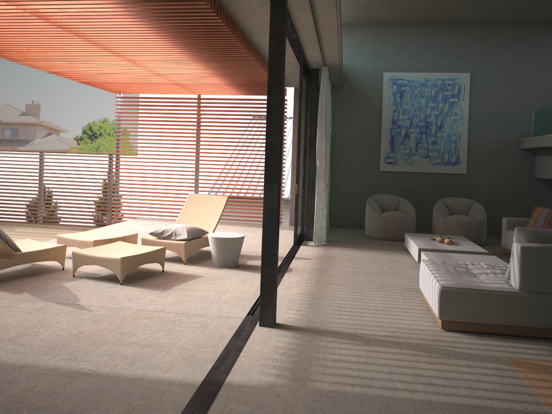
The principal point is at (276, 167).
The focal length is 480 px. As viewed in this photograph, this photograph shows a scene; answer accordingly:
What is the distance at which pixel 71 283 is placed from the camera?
16.3ft

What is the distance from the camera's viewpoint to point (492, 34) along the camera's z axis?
31.6 feet

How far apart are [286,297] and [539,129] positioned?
274 inches

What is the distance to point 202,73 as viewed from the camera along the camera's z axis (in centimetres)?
791

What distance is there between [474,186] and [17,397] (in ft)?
29.4

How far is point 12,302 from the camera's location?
428 cm

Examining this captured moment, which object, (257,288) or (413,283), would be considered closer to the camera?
(257,288)

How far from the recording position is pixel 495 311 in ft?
12.4

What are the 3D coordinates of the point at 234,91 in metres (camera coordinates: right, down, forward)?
(-0.86, -1.55, 9.79)

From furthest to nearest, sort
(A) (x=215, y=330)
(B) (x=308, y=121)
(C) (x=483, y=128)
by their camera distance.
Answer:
1. (C) (x=483, y=128)
2. (B) (x=308, y=121)
3. (A) (x=215, y=330)

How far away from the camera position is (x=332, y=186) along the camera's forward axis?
33.2ft

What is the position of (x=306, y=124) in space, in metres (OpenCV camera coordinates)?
(0.53, -0.72, 8.18)

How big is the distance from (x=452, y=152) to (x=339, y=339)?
277 inches

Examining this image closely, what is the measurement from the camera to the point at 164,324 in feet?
12.6

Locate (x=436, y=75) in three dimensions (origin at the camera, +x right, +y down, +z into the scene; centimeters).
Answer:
(329, -188, 976)

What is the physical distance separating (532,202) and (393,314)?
6.69m

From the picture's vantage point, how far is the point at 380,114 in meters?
9.95

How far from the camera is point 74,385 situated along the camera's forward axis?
2780 millimetres

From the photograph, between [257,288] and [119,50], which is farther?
[119,50]

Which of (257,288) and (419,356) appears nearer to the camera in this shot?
(419,356)

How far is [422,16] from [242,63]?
438cm

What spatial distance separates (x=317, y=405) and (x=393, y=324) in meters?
1.59

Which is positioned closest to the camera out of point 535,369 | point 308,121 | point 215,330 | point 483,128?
point 535,369
